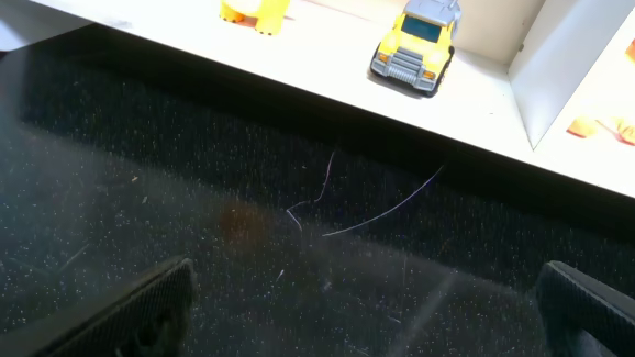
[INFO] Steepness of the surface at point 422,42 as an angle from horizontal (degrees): 26
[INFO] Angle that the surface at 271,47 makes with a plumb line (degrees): 90
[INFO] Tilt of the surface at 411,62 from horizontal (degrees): 65
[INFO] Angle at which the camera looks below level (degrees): 42
